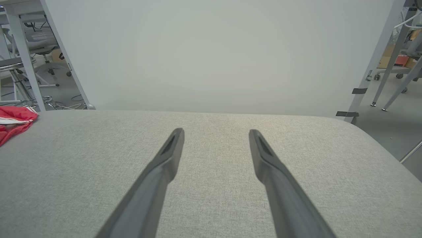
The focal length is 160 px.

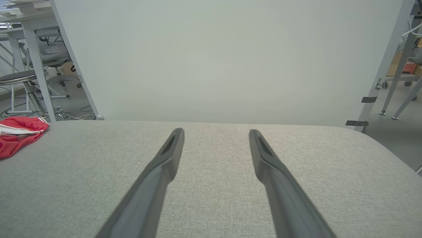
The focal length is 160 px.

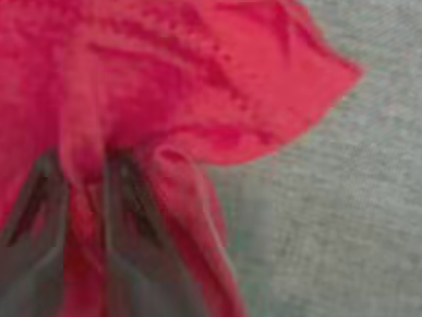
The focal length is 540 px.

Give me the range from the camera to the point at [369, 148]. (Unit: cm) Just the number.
10
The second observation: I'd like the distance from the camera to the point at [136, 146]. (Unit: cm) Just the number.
37
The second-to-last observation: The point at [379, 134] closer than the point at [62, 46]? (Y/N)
Y
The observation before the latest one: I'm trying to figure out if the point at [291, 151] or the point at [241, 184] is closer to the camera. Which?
point at [241, 184]
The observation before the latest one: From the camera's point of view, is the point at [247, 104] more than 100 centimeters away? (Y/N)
N
